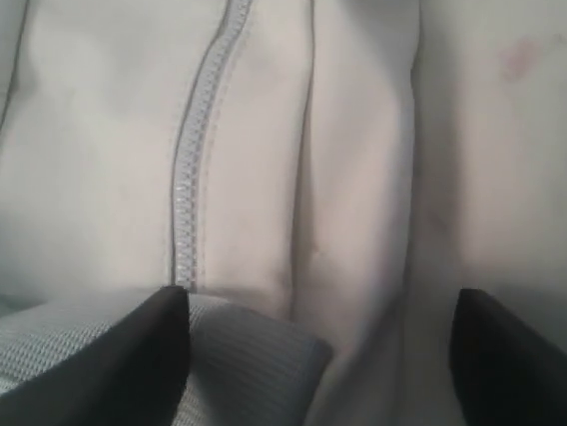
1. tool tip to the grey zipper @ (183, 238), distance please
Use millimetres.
~45 millimeters
